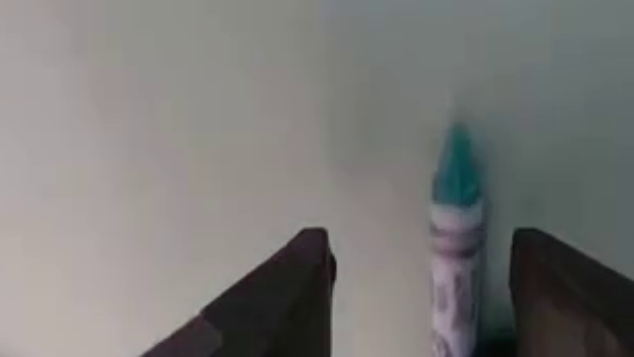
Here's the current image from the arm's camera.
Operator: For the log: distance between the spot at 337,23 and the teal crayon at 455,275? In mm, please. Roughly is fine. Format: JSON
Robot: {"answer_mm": 59}
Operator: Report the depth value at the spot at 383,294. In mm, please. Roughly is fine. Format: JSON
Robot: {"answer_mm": 156}
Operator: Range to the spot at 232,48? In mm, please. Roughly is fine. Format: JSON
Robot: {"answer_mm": 128}
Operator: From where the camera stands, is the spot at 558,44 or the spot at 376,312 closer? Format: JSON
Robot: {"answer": "spot at 558,44"}
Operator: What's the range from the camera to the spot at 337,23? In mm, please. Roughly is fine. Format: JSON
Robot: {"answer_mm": 120}
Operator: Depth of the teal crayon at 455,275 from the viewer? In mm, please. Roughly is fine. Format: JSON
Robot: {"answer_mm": 142}
